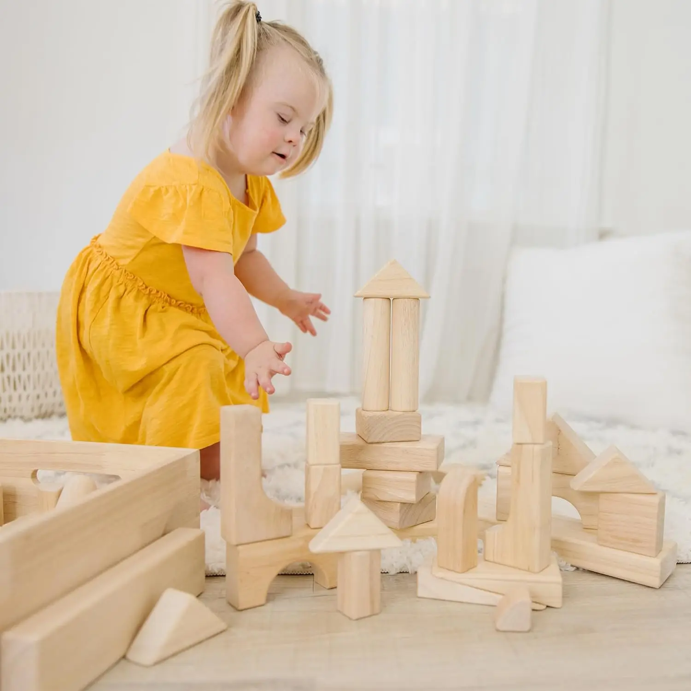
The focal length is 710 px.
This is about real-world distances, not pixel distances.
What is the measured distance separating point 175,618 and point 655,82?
1.65 m

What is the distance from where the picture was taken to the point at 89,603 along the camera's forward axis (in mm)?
501

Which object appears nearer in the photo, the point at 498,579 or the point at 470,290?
the point at 498,579

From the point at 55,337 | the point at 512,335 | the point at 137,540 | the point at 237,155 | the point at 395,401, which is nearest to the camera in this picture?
the point at 137,540

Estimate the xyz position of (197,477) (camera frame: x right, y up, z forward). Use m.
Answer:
(-0.15, -0.13, 0.71)

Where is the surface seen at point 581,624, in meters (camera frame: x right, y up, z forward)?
(0.20, -0.24, 0.61)

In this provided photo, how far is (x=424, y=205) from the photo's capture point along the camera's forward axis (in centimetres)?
162

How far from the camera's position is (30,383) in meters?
1.41

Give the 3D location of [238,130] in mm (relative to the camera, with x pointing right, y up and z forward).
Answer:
(-149, 300, 991)

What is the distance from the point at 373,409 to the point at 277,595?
0.20 metres

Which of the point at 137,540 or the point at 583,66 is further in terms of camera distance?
the point at 583,66

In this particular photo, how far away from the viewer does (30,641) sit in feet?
1.48

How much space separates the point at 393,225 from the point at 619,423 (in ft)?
2.13

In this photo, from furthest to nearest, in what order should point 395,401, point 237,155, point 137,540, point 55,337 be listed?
point 55,337, point 237,155, point 395,401, point 137,540

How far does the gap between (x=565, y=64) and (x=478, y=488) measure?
1158 millimetres

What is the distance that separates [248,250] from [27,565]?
0.85 m

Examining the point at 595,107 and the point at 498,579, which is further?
the point at 595,107

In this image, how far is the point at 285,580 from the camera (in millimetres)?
694

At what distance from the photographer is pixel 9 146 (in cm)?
171

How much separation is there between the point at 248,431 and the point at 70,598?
0.60 ft

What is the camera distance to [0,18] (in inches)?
65.4

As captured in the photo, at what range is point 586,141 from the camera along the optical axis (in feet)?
5.40

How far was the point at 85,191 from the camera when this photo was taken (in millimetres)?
1691
